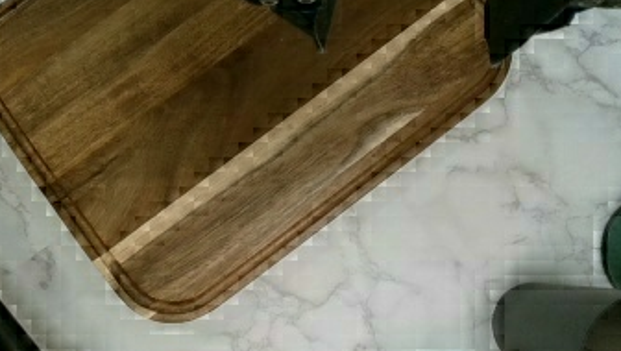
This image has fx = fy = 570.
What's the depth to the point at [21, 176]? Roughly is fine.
It's 47 cm away.
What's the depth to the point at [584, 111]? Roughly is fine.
It's 50 cm away.
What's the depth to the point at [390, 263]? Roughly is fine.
It's 48 cm away.
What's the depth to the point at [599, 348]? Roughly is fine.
It's 34 cm away.
